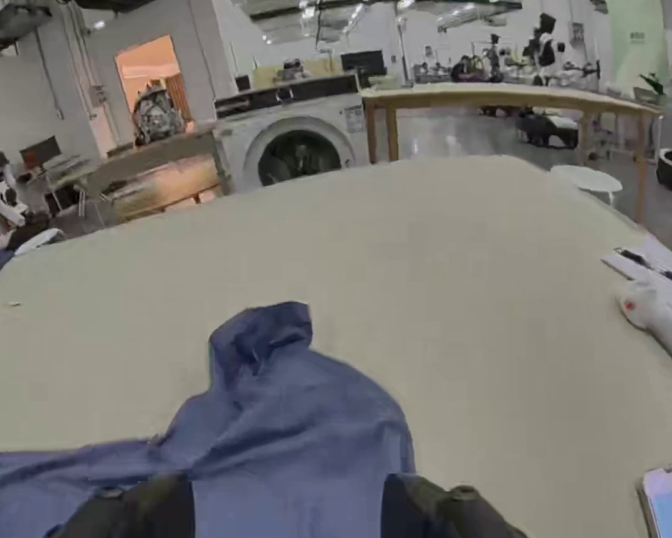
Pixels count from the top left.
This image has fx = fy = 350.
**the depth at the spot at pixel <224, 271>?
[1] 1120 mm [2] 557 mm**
2

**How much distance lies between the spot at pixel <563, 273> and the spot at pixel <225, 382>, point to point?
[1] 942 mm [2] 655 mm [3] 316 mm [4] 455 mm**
4

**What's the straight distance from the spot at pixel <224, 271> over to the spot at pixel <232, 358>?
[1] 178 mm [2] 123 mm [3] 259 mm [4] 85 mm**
3

